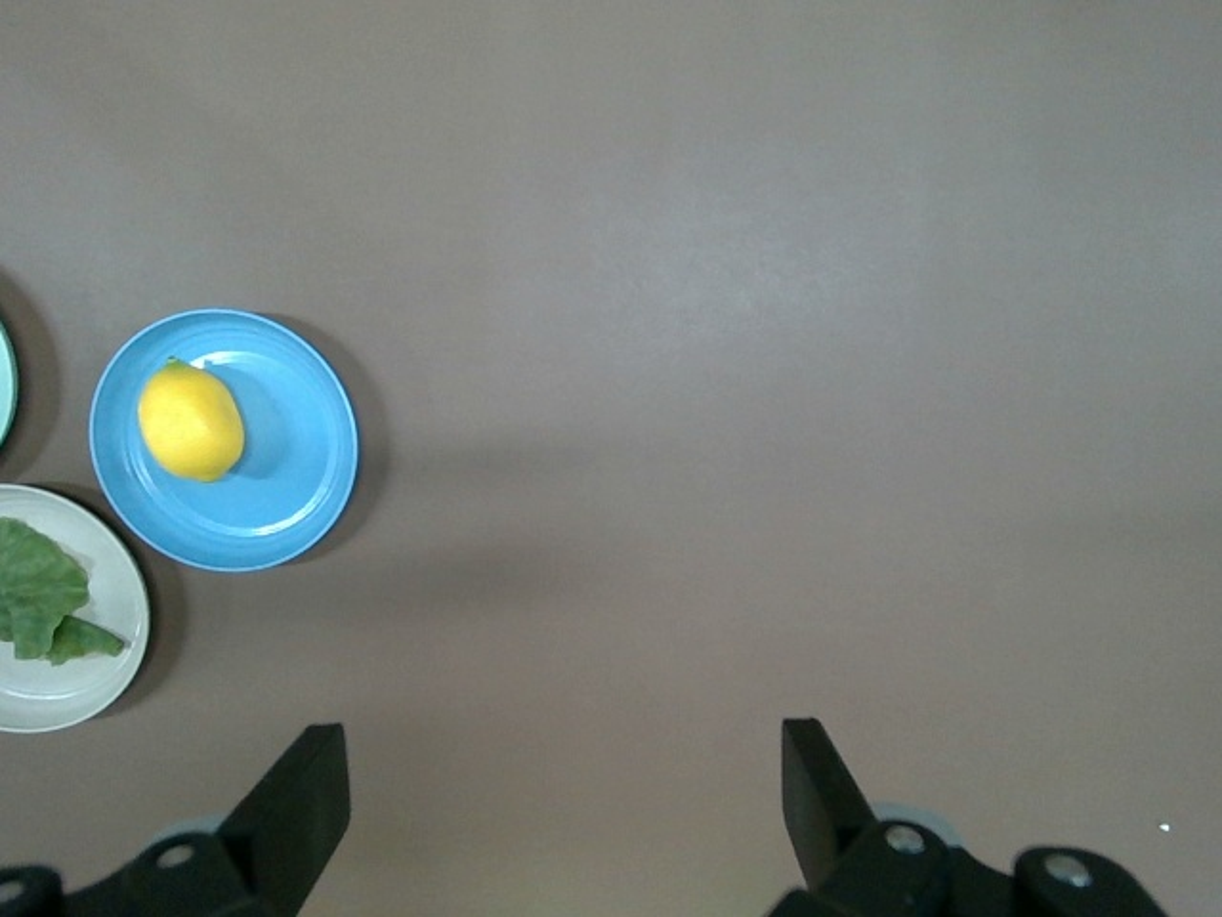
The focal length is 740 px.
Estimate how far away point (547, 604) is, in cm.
59.4
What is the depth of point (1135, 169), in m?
0.555
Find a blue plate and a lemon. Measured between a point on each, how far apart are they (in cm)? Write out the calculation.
Blue plate: pixel (287, 491), depth ~ 56.7 cm
Lemon: pixel (193, 430), depth ~ 50.7 cm
Gap across the image ~ 5.9 cm
Depth gap = 56.7 - 50.7 = 6.0 cm
Total distance = sqrt(gap across the image**2 + depth gap**2) = sqrt(5.9**2 + 6.0**2) = 8.4 cm
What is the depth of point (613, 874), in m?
0.628
